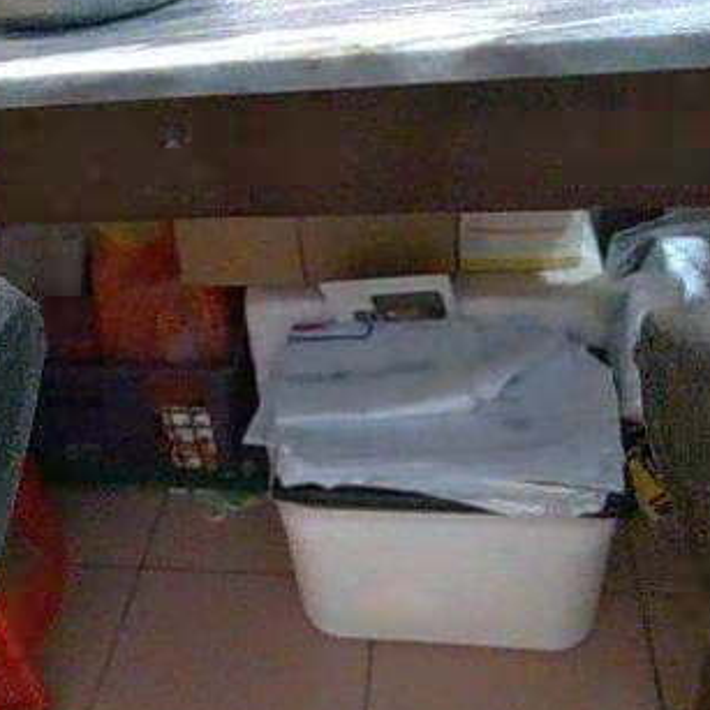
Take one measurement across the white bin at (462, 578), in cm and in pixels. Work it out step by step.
True size ~ 29.3 cm
Opposite edges: (296, 570), (600, 586)
Size in pixels = sqrt((600 - 296)**2 + (586 - 570)**2) = 304 px
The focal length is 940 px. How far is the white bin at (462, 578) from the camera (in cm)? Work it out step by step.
Distance = focal length * true size / size in pixels = 940 * 29.3 / 304 = 90.6 cm
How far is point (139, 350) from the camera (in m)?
1.15
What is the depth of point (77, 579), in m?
1.12
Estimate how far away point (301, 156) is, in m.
0.47
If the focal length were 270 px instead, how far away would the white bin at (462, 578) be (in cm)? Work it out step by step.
Distance = focal length * true size / size in pixels = 270 * 29.3 / 304 = 26.0 cm
